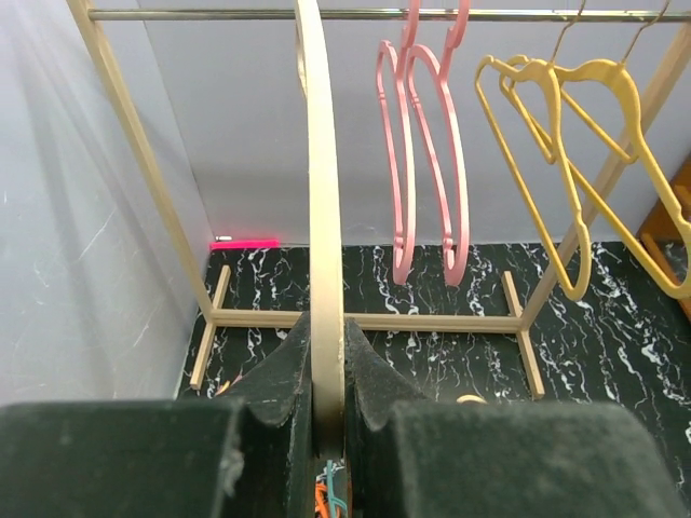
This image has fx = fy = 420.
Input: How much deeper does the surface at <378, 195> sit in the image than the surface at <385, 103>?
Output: around 7.7 inches
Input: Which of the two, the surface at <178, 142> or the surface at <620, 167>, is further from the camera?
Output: the surface at <178, 142>
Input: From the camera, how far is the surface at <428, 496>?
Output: around 1.2 inches
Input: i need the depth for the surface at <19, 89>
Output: around 16.1 inches
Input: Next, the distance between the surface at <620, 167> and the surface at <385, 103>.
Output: around 14.1 inches
